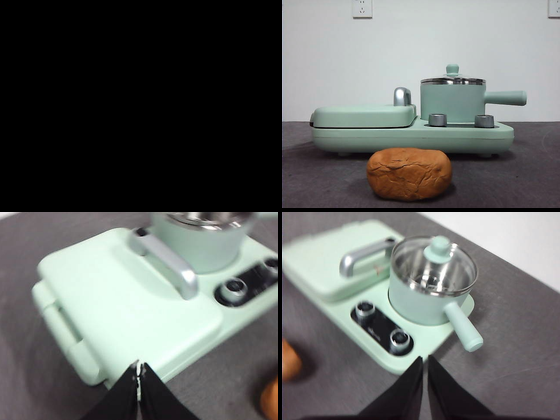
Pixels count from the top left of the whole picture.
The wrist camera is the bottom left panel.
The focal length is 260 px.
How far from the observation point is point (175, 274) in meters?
0.34

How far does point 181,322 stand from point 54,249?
36.7 cm

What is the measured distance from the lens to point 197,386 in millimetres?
362

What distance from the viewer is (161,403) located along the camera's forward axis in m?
0.08

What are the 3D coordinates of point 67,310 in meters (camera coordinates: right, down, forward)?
(-0.095, -0.008, 0.346)

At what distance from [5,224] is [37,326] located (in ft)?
1.13

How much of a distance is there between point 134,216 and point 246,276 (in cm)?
33.2

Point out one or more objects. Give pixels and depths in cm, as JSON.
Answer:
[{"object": "steamer", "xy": [203, 227], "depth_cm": 34.9}]

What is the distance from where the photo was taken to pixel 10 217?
642mm

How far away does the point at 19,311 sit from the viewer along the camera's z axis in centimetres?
45.6

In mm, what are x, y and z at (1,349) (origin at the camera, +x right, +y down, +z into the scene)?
(-215, 53, 409)

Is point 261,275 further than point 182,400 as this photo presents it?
Yes

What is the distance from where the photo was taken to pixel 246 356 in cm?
38.6

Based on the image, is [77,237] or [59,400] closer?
[59,400]

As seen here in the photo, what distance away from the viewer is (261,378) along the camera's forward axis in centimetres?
36.4

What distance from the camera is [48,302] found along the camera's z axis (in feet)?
1.19

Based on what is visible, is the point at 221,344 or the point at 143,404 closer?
the point at 143,404

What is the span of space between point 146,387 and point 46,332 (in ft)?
1.20
